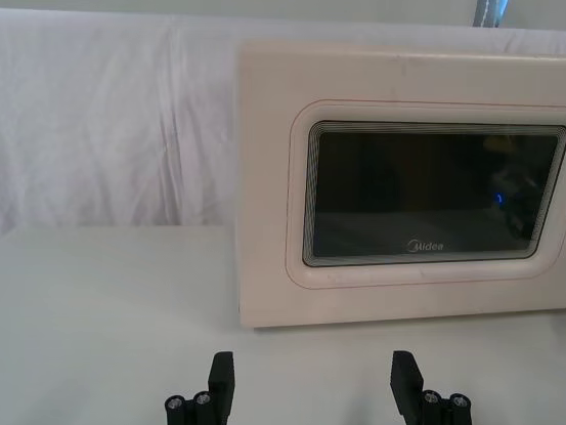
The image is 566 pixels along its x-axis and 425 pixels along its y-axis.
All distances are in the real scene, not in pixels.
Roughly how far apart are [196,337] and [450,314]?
9.63 inches

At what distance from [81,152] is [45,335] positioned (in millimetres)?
351

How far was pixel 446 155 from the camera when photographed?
33.4 cm

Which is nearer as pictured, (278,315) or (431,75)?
(431,75)

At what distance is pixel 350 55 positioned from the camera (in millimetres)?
286

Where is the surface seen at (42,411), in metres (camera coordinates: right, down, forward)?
(-0.177, 0.147, 0.295)

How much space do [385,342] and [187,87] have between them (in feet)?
1.53

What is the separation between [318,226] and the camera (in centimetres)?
34.1

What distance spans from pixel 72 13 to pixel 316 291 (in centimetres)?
53.2

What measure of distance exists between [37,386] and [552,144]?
468mm

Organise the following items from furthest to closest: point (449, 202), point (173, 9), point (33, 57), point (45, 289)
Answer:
point (173, 9)
point (33, 57)
point (45, 289)
point (449, 202)

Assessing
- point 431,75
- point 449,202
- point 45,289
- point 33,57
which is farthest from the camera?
point 33,57

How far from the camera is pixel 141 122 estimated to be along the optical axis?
0.64 metres

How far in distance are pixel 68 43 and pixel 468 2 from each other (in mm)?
730

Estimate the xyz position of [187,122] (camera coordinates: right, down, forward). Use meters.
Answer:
(-0.149, -0.141, 0.642)

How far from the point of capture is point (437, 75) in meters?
0.30

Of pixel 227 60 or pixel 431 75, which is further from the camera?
pixel 227 60

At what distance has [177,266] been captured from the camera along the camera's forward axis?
0.50 metres

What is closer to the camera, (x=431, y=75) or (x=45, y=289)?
(x=431, y=75)

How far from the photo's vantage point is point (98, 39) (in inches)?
23.21

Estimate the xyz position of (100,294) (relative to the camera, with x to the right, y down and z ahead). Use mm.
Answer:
(-197, 89, 439)

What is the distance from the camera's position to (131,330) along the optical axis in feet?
1.26

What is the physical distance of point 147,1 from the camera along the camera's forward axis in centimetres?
73.0
